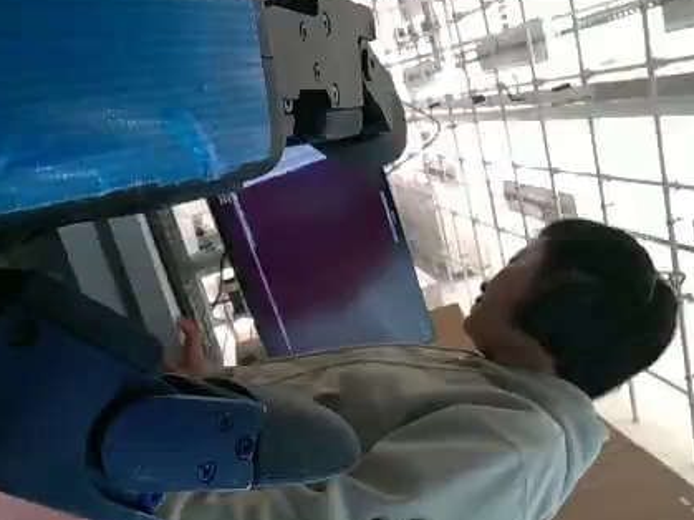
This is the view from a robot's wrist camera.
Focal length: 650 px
**Question:** Is the spot at pixel (x=153, y=312) nearer the camera than the spot at pixel (x=448, y=489), or is it the reverse? Answer in JSON.
**Answer:** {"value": "spot at pixel (x=448, y=489)"}

**Question:** Along the viewing direction, how far away is the spot at pixel (x=360, y=186)? Answer in cm. Answer in JSON.
**Answer:** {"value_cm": 128.5}

**Question:** depth check: the spot at pixel (x=105, y=282) beyond the spot at pixel (x=600, y=279)? Answer in JSON.
**Answer:** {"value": true}

**Question:** Is the spot at pixel (x=168, y=267) in excess of 77 cm from the lens? Answer in JSON.
**Answer:** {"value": true}

